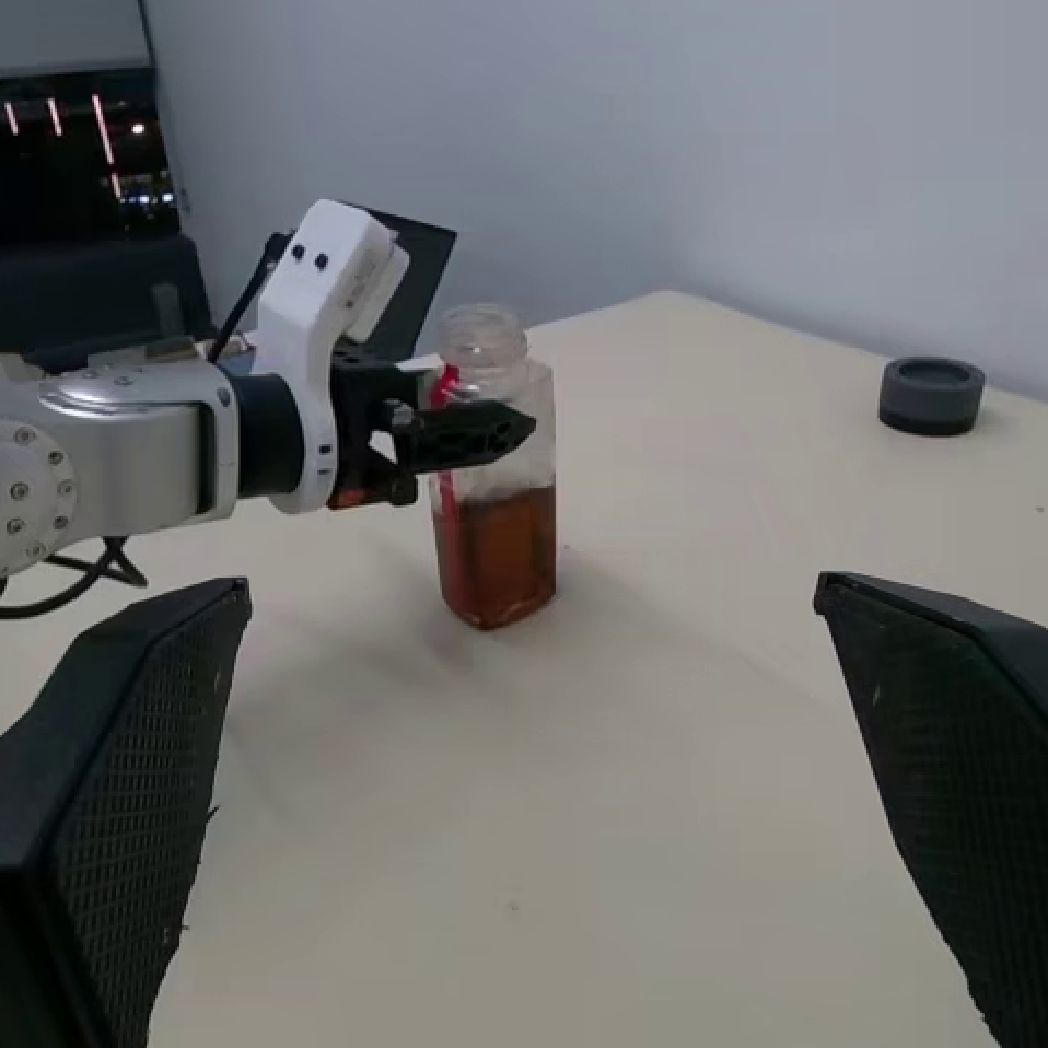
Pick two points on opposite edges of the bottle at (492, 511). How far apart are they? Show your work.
Real size: about 15.4 cm
Opposite edges: (492, 305), (492, 629)
Apparent size = 629 - 305 = 324 px
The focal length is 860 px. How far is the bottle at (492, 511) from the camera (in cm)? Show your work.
Depth = focal length * real size / apparent size = 860 * 15.4 / 324 = 40.9 cm
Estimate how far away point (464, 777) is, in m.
0.345
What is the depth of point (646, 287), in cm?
89.4
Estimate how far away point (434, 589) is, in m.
0.457
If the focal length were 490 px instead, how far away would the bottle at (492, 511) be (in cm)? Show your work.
Depth = focal length * real size / apparent size = 490 * 15.4 / 324 = 23.3 cm
